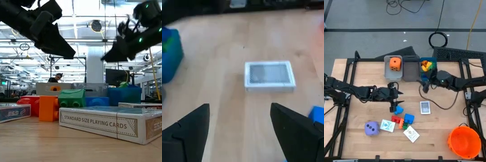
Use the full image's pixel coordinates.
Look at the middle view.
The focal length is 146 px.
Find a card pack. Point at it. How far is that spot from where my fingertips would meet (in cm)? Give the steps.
Where the fingertips would meet: at (239, 107), depth ≈ 11.0 cm
Card pack: at (268, 75), depth ≈ 28.1 cm
Forward = object depth − fingertip depth = 28.1 − 11.0 = 17.1 cm
Right of the fingertips ≈ 7.3 cm
Down from the fingertips ≈ -3.3 cm
Distance = √(forward² + right² + down²) = √(17.1² + 7.3² + (-3.3)²) = 18.9 cm
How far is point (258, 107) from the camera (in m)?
0.259
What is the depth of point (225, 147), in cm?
22.4
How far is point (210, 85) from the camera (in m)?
0.307
